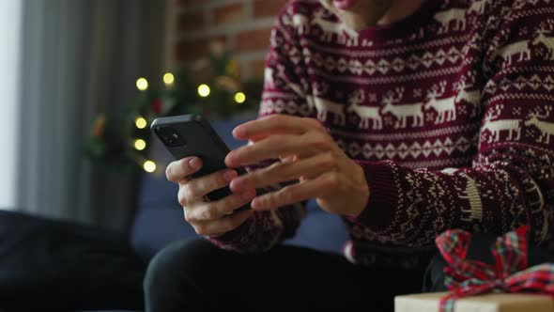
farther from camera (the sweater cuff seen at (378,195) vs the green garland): The green garland.
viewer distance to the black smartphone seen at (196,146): 1.33 m.
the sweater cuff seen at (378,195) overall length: 0.08 m.
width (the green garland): 0.21 m.
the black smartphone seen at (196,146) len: 0.15 m.
